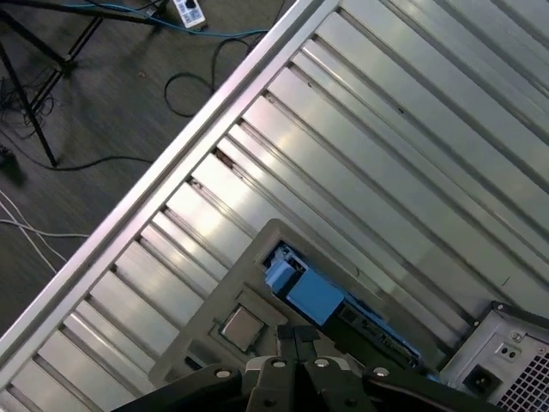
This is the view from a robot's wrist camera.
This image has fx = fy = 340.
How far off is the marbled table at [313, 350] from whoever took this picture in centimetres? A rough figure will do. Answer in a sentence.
I can't spot any marbled table.

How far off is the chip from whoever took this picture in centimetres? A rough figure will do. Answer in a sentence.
The chip appears at a camera distance of 33 centimeters.

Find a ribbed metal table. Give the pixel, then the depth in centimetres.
[386, 172], 36 centimeters

